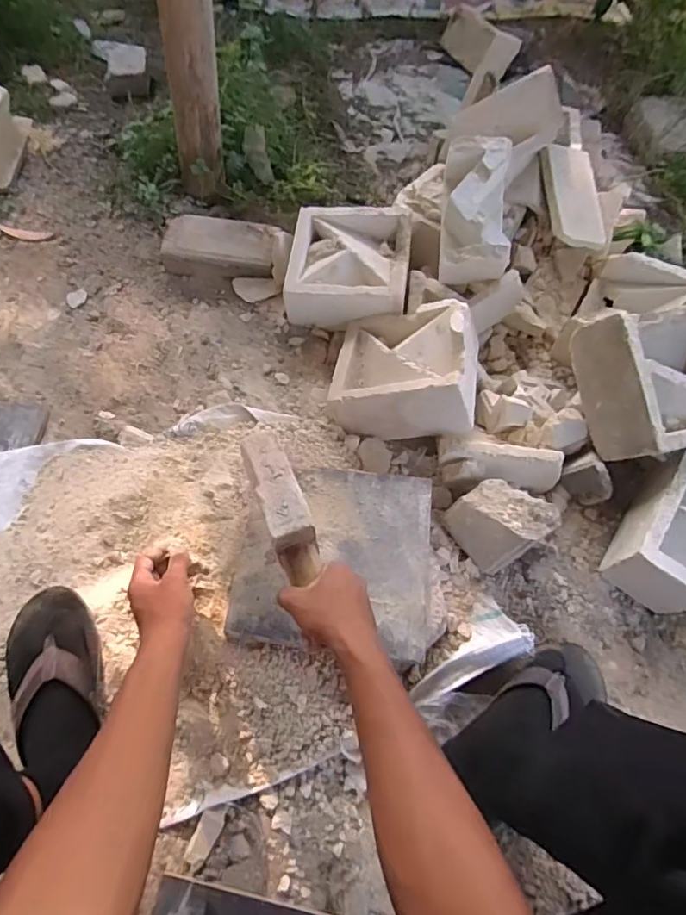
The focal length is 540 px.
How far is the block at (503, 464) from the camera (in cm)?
79.9
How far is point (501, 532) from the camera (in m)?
0.719
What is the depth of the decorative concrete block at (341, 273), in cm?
95.9
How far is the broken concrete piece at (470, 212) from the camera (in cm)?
89.8
